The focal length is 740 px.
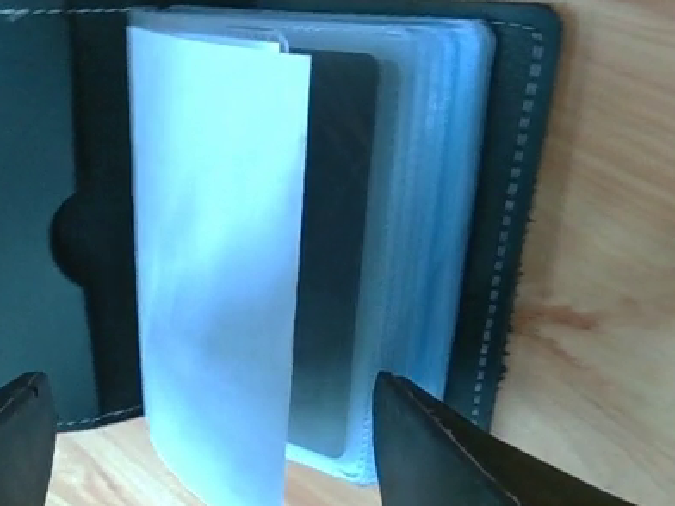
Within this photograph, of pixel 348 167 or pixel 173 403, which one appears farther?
pixel 173 403

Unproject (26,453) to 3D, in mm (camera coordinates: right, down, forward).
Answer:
(-53, 34, 118)

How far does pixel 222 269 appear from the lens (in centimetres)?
14.7

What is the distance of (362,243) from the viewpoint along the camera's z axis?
0.453ft

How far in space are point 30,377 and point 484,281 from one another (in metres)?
0.09

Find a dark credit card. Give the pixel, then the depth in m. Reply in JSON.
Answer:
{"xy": [340, 238], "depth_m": 0.138}

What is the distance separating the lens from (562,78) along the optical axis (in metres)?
0.14

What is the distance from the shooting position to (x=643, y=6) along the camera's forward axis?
0.13 meters

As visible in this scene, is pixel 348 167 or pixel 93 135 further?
pixel 93 135

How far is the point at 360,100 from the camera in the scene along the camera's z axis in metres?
0.13

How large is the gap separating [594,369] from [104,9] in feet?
0.40

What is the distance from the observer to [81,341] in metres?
0.17

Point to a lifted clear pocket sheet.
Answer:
(219, 255)

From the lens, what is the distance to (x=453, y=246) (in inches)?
5.78

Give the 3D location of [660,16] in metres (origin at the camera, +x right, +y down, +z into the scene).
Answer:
(0.051, -0.038, 0.131)

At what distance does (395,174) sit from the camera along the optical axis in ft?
0.44

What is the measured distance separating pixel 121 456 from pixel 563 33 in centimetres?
15.8

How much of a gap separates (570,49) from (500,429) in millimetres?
78
